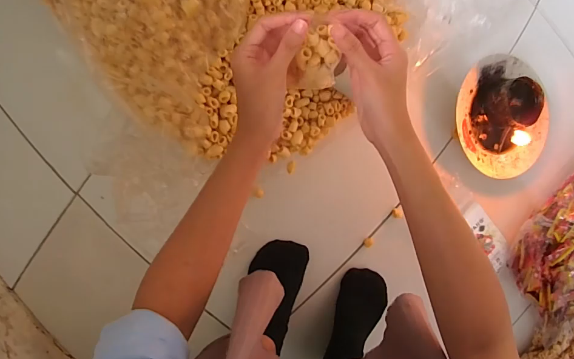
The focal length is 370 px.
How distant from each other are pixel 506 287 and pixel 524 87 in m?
0.37

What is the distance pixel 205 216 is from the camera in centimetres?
32.4

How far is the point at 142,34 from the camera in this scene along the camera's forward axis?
1.334 feet

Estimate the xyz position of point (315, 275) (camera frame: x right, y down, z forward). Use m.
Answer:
(0.046, 0.150, 0.573)

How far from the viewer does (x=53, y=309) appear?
1.900 ft

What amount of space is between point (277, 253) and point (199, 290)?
254 mm

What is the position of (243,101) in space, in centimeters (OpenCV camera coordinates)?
(-3.9, -6.9, 32.4)

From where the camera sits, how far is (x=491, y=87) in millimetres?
535

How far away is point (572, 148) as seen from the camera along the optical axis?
582 mm

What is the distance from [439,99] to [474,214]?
196 mm

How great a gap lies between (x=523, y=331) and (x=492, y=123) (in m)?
0.45

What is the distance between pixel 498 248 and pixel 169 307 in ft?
1.76

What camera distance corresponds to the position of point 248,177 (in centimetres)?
33.5

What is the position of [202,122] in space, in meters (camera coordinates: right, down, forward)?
(-0.107, -0.072, 0.461)

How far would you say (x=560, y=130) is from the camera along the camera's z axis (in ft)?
1.90

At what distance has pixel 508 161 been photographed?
54.4cm

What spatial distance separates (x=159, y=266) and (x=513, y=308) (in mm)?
669

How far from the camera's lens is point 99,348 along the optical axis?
0.868ft
